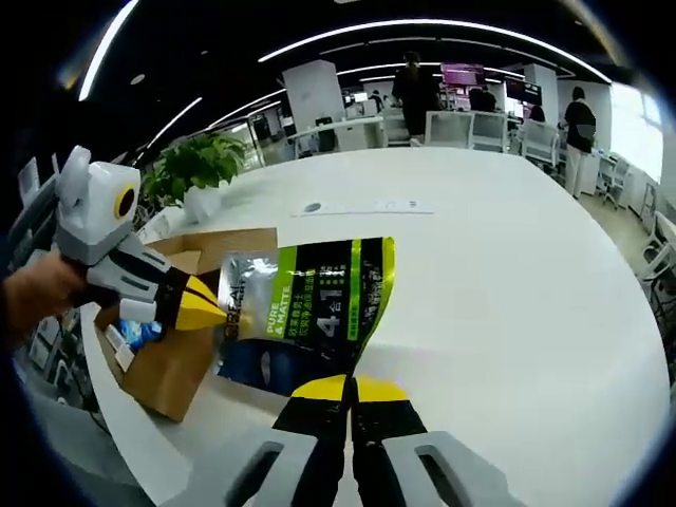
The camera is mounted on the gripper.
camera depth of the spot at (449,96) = 2.179 m
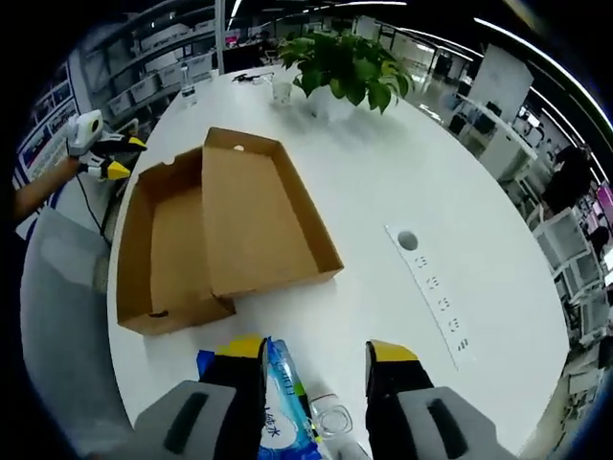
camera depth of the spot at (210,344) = 0.229 m
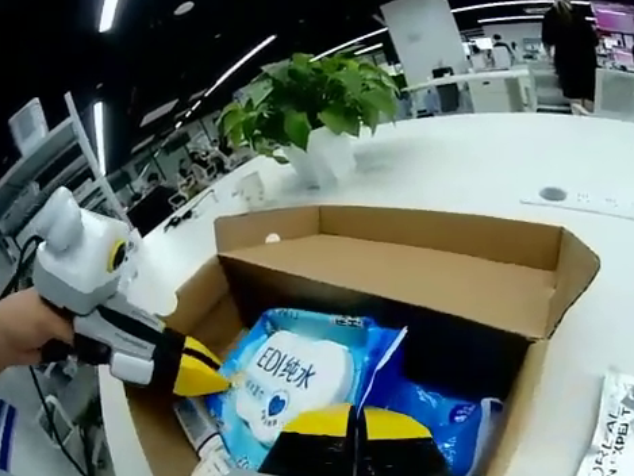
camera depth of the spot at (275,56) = 5.157 m
